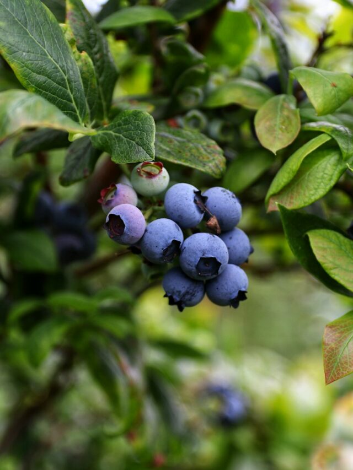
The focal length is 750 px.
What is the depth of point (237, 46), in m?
0.357
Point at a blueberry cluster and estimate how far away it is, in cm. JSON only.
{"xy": [172, 242], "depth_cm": 23.0}
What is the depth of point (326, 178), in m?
0.240
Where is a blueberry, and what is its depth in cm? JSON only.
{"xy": [203, 256], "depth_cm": 22.9}
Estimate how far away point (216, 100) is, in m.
0.287
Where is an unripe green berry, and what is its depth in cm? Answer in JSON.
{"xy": [149, 178], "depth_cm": 23.6}
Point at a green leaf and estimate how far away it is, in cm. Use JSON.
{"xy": [136, 17], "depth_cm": 28.4}
